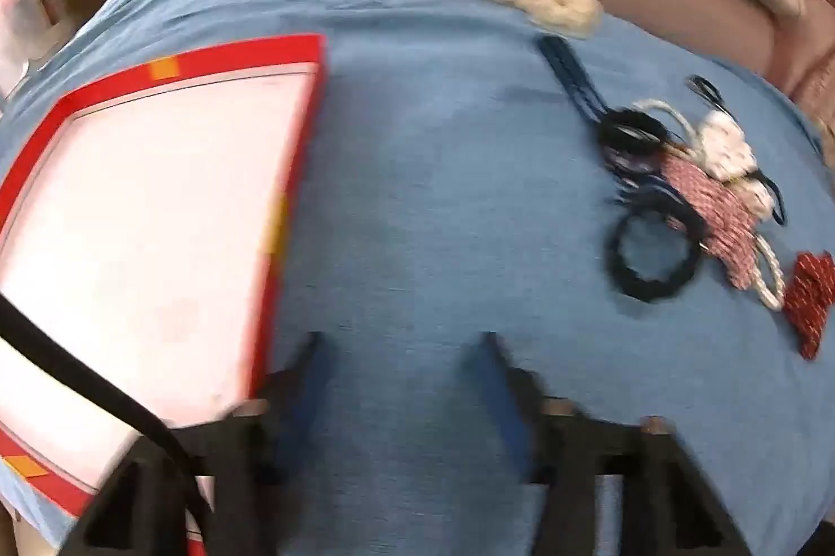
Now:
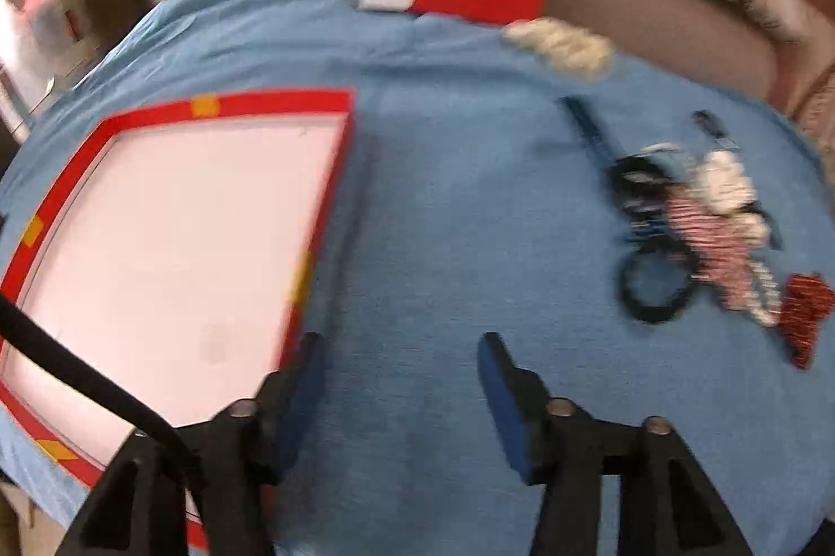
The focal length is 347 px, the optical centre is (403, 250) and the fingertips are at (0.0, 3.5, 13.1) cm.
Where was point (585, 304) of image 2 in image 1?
[575, 274]
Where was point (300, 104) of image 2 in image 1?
[264, 58]
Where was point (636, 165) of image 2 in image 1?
[628, 118]
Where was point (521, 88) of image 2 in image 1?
[500, 38]
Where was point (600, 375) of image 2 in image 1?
[594, 358]
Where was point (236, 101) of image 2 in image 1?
[196, 60]
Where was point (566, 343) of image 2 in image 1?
[557, 319]
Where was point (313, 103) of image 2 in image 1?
[279, 56]
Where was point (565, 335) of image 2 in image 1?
[555, 310]
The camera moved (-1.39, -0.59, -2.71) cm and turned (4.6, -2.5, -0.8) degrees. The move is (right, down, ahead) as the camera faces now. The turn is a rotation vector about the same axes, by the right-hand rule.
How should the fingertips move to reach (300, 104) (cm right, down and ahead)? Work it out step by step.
Match in image 1: (264, 58)
Lens distortion: too large to triangulate
Estimated depth ≈ 22.1 cm
Right of the camera ≈ -7.3 cm
Down from the camera ≈ -10.3 cm
From the fingertips = (right, down, depth) − fingertips = (-7.3, -10.3, 22.1) − (0.0, 3.5, 13.1) = (-7.3, -13.8, 9.0) cm
Between the fingers? no
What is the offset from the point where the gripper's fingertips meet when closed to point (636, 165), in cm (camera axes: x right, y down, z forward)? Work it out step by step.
Match in image 1: (628, 118)
Lens distortion: too large to triangulate
Estimated depth ≈ 20.0 cm
Right of the camera ≈ 16.5 cm
Down from the camera ≈ -6.1 cm
From the fingertips = (right, down, depth) − fingertips = (16.5, -6.1, 20.0) − (0.0, 3.5, 13.1) = (16.5, -9.6, 6.9) cm
Between the fingers? no
